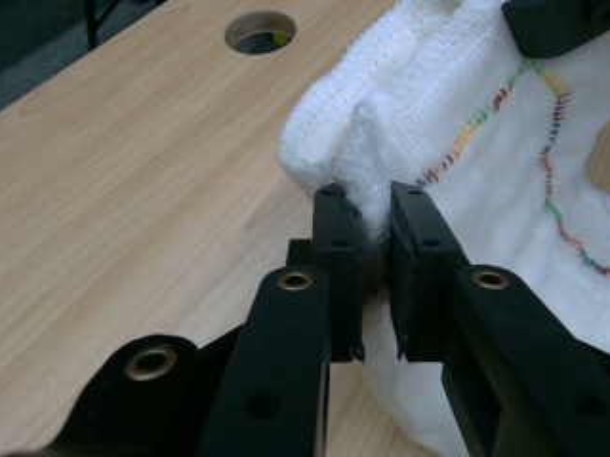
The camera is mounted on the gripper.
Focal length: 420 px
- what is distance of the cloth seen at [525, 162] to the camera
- roughly 13.9 cm
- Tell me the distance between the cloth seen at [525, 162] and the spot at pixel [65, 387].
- roughly 19.8 cm
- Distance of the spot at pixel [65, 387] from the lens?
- roughly 17.6 cm
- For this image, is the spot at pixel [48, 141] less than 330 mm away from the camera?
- yes
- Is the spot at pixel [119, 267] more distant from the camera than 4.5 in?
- yes
